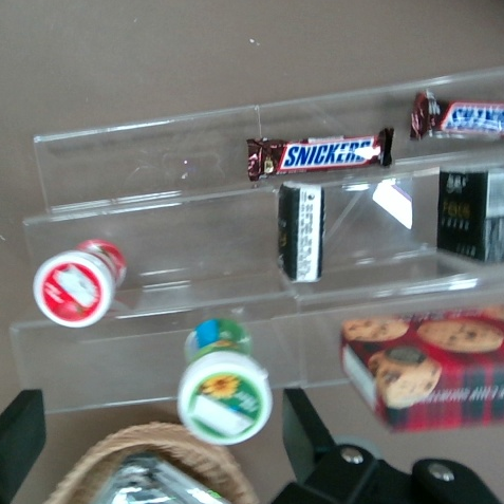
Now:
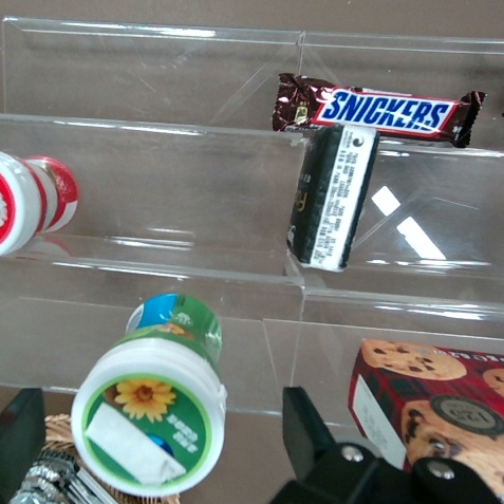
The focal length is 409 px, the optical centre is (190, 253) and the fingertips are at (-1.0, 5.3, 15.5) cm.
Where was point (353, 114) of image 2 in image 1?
[305, 160]
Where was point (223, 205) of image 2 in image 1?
[228, 247]
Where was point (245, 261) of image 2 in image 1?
[253, 284]
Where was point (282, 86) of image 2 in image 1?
[250, 147]
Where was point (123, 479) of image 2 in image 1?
[216, 436]
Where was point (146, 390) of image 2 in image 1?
[220, 382]
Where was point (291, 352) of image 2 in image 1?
[297, 341]
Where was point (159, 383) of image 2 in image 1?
[227, 376]
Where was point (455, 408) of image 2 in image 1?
[398, 354]
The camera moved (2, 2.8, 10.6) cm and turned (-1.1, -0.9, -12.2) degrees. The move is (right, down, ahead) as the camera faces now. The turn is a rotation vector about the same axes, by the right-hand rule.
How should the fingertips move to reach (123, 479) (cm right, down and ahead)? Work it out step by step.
Match in image 1: (216, 436)
Lens distortion: small
Without the rotation = (216, 436) rotated by (1.1, 0.9, 12.2) degrees = (184, 429)
Shift in x = 184 − 123 = 61 px
Pixels from centre = 184 − 190 = -6 px
Depth = (focal length × move right − pixels from centre × move ahead) / shift = (409 × 2 − (-6) × 10.6) / 61 = (818 − (-63.6)) / 61 = 881.6 / 61 = 14.5 cm
Right of the camera = (x − centre x) × depth / focal length = (123 − 190) × 14.5 / 409 = -2.4 cm
Down from the camera = (y − centre y) × depth / focal length = (479 − 253) × 14.5 / 409 = 8.0 cm
From the fingertips = (right, down, depth) − fingertips = (-2.4, 8.0, 14.5) − (-1.0, 5.3, 15.5) = (-1.4, 2.7, -1.0) cm
Would closing now pinch that exact spot? no
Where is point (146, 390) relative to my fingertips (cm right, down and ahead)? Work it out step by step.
Match in image 1: (220, 382)
Lens distortion: small
Without the rotation = (220, 382) rotated by (1.1, 0.9, 12.2) degrees = (199, 378)
Shift in x = 199 − 146 = 53 px
Pixels from centre = 199 − 190 = 9 px
Depth = (focal length × move right − pixels from centre × move ahead) / shift = (409 × 2 − 9 × 10.6) / 53 = (818 − 95.4) / 53 = 722.6 / 53 = 13.6 cm
Right of the camera = (x − centre x) × depth / focal length = (146 − 190) × 13.6 / 409 = -1.5 cm
Down from the camera = (y − centre y) × depth / focal length = (390 − 253) × 13.6 / 409 = 4.6 cm
From the fingertips = (right, down, depth) − fingertips = (-1.5, 4.6, 13.6) − (-1.0, 5.3, 15.5) = (-0.5, -0.7, -1.9) cm
Would closing now pinch that exact spot? yes
